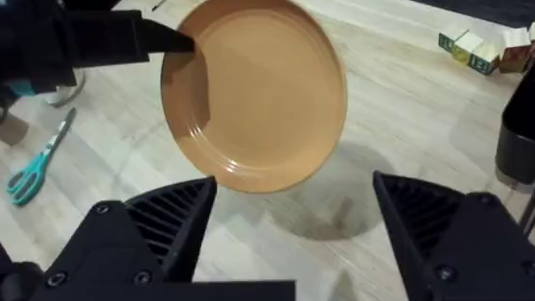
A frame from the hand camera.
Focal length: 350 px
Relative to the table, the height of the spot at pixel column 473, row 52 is 3.0 centimeters.
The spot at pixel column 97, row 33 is 32.9 centimeters above the table.
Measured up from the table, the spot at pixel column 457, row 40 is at 2.9 centimeters.
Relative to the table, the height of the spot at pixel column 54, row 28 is 34.6 centimeters.
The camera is 46.6 centimeters above the table.
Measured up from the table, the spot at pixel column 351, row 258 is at 0.0 centimeters.
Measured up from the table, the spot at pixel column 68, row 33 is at 33.8 centimeters.
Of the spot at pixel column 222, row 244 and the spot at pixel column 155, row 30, the spot at pixel column 222, row 244 is lower.
